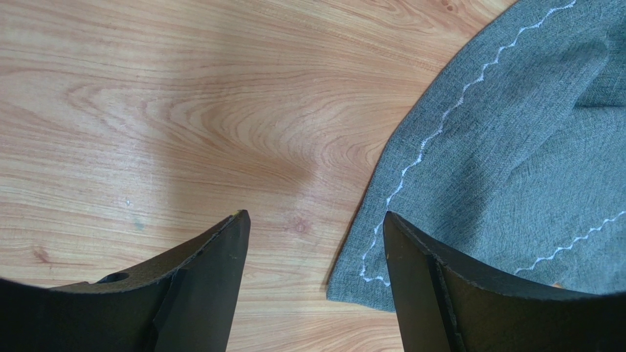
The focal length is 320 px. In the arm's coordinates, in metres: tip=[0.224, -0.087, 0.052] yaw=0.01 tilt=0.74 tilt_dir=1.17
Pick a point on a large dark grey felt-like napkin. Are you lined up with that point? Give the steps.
Large dark grey felt-like napkin: pixel (501, 174)
Where the gripper would land if it went straight down: (290, 195)
Offset right in the image ≈ 0.127 m
Offset up in the image ≈ 0.013 m
Image right, in the arm's axes = (cos(yaw), sin(yaw)) = (cos(0.01), sin(0.01)) = (1.000, 0.010)
Image up, in the arm's axes = (-sin(yaw), cos(yaw)) = (-0.010, 1.000)
Move = offset right × image right + offset up × image up = 0.127 × (1.000, 0.010) + 0.013 × (-0.010, 1.000) = (0.127, 0.014) m
New position = tip + move = (0.224, -0.087) + (0.127, 0.014) = (0.351, -0.073) m
Length of the move = √(0.127² + 0.014²) = 0.128 m
Lined up (within 0.02 m)? 0.128 ≥ 0.02, so no
